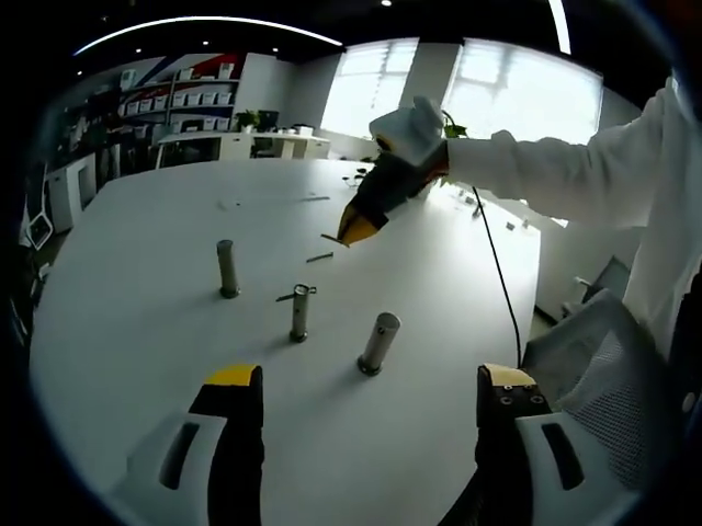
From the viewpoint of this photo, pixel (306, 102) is 3.804 m away.
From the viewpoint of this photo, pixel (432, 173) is 0.249 m away.
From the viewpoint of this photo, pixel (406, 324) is 0.278 m away.
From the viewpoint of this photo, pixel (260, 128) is 2.851 m away.
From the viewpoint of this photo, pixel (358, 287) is 0.317 m away.
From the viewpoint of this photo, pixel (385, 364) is 0.221 m away.
